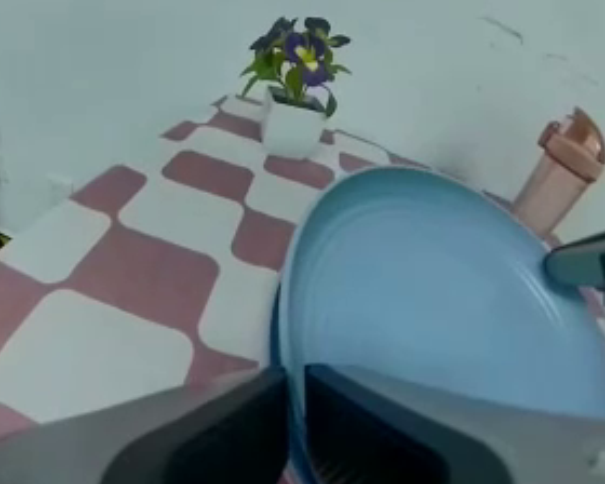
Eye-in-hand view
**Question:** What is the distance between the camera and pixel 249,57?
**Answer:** 45.5 cm.

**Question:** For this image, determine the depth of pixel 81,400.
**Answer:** 12.9 cm.

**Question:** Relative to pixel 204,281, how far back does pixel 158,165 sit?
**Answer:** 7.2 cm.

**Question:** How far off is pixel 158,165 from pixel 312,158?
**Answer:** 18.5 cm.

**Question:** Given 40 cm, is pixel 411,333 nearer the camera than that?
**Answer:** Yes.

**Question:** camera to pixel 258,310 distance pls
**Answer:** 20.4 cm.

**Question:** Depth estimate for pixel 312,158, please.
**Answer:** 38.7 cm.

